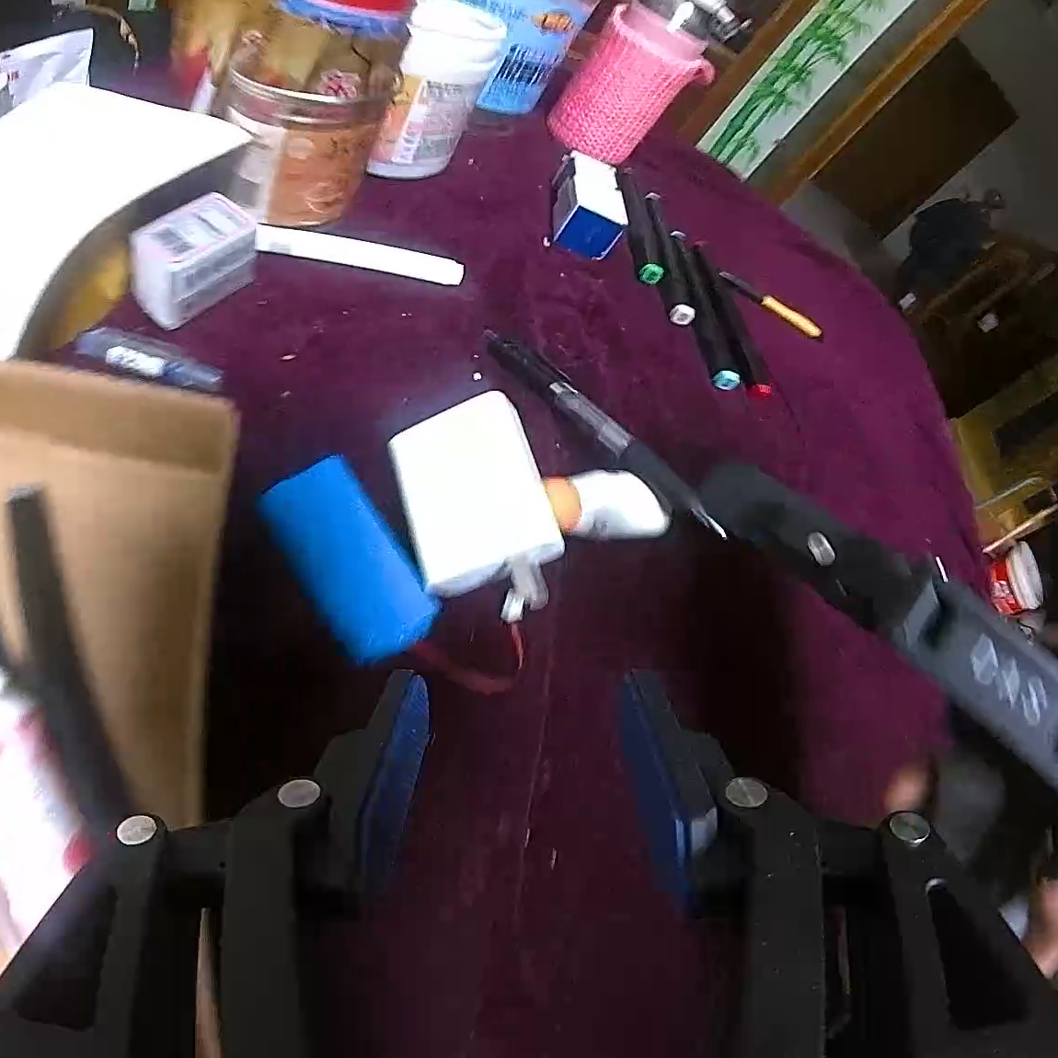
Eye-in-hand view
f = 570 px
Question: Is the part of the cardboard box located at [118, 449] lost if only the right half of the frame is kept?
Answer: yes

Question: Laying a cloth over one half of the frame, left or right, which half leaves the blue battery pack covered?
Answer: left

